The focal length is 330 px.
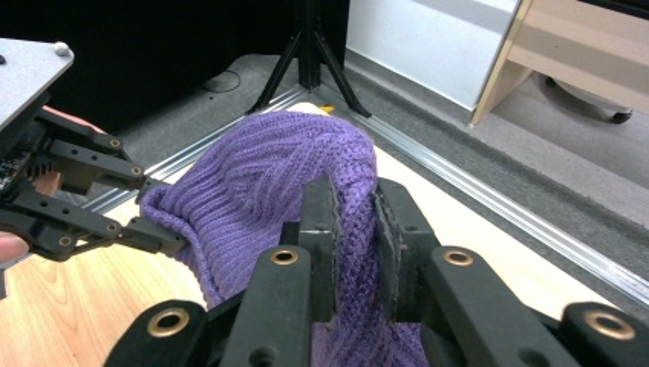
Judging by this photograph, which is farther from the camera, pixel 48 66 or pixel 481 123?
pixel 481 123

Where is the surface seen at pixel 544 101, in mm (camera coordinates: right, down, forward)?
(1020, -378, 1531)

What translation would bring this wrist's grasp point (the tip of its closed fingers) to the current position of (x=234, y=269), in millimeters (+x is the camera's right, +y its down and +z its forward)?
(-49, 33, 39)

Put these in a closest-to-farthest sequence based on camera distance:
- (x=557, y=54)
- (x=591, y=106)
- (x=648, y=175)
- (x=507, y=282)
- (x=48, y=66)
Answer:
(x=48, y=66) → (x=507, y=282) → (x=557, y=54) → (x=648, y=175) → (x=591, y=106)

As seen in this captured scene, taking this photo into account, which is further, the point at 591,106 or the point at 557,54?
the point at 591,106

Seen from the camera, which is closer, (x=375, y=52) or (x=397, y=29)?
(x=397, y=29)

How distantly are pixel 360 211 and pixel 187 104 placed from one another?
1697mm

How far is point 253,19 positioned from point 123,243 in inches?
63.59

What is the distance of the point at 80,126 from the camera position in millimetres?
201

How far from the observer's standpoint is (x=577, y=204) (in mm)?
1175

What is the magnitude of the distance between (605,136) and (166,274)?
170.8 cm

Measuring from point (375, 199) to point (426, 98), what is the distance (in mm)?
1543

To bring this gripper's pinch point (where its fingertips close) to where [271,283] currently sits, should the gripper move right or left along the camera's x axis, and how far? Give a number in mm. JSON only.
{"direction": "left", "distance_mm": 18}

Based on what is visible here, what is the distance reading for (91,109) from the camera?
123.2 centimetres

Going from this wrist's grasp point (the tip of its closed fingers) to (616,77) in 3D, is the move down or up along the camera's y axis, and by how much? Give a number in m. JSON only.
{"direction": "up", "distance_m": 0.332}

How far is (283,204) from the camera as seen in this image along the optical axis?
0.145 m

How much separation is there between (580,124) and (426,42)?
0.765m

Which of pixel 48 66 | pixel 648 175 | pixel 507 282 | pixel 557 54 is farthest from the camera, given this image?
pixel 648 175

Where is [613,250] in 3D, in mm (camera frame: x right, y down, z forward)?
(933, 216, 1066)

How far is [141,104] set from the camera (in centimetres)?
137.9

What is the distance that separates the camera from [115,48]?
3.873ft

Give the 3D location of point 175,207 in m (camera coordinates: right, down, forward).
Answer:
(-0.091, 0.015, 0.203)

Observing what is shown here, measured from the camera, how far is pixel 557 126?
142.5 centimetres

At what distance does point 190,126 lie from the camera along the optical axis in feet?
4.970

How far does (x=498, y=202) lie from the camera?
3.850 feet

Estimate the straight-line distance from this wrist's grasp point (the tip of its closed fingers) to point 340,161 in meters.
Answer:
0.014

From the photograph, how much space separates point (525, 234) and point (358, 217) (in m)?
1.217
